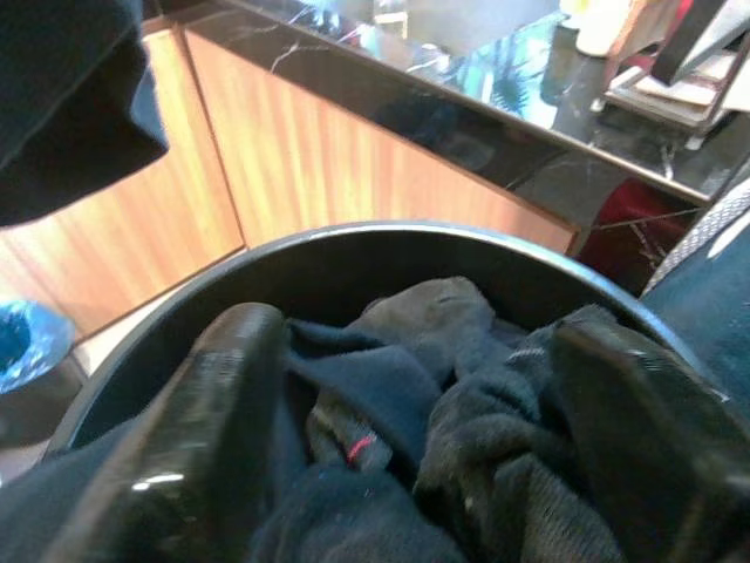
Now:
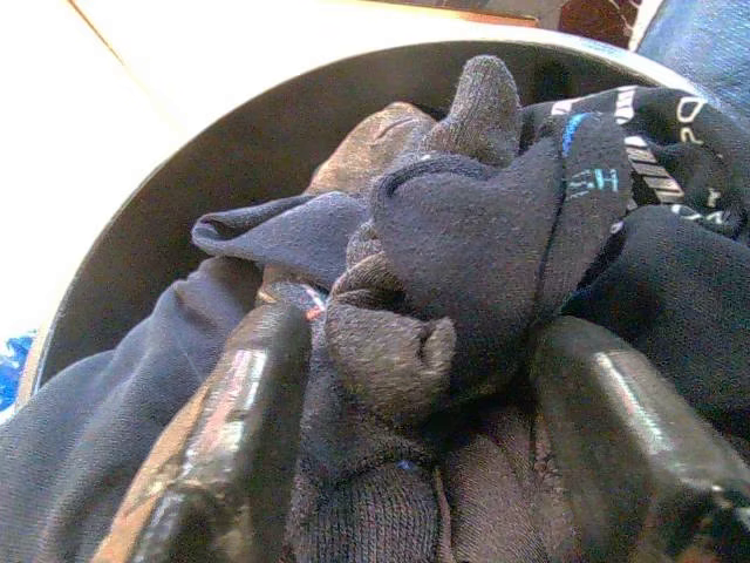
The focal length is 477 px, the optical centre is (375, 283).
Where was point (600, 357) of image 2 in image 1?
on the gripper
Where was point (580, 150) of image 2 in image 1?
hidden
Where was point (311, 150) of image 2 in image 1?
[378, 289]
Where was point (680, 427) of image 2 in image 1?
on the gripper
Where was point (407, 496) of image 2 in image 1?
out of view
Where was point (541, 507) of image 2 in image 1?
out of view
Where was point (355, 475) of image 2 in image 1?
out of view
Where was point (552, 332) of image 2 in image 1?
on the gripper
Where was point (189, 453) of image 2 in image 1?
on the gripper
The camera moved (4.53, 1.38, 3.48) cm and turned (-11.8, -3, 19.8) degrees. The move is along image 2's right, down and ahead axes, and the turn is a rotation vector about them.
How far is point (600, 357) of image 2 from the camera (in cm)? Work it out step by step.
Match in image 1: it moves with the camera, so can't triangulate
Depth by eye ≈ 7.6 cm
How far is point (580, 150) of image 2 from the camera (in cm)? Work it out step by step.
Match in image 1: hidden, so can't triangulate
Depth by eye ≈ 10.1 cm
